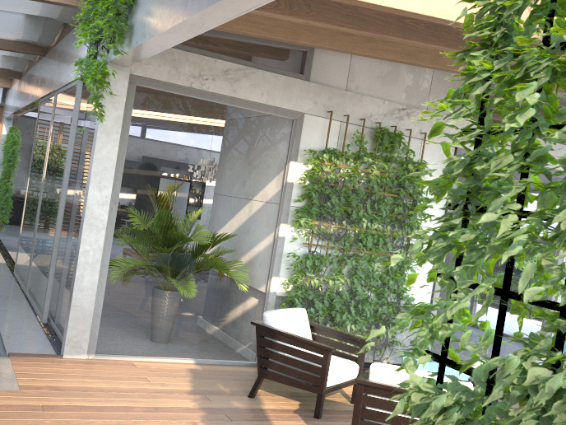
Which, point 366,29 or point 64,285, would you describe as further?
point 64,285

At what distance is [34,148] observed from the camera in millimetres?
11299

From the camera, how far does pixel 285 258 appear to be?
7.58 metres

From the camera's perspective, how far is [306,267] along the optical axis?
24.7ft

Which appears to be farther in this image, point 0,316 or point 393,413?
point 0,316

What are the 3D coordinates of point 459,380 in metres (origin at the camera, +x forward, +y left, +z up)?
(1.99, -0.49, -0.46)

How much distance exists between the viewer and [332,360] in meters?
6.36

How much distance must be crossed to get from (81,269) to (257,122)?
2.23 metres

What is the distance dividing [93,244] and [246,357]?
6.45 ft

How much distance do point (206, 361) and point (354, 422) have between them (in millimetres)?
2781

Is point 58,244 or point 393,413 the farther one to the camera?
point 58,244

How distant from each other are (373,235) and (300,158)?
1162mm

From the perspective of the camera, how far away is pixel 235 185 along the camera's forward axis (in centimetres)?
732

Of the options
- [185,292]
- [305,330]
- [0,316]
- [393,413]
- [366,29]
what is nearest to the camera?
[393,413]

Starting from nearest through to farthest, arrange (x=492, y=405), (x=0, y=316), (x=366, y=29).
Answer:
(x=492, y=405) → (x=366, y=29) → (x=0, y=316)

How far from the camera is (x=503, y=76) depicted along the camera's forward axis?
1.91 metres

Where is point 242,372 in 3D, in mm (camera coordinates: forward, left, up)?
(7140, 397, -1566)

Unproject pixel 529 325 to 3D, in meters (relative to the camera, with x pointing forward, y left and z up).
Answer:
(9.10, -3.11, -1.43)

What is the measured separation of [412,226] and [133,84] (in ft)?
11.0

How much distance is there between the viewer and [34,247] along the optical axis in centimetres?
962

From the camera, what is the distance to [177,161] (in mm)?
7051

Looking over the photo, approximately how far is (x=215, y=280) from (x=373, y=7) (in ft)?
10.6

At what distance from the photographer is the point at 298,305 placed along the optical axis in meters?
7.43
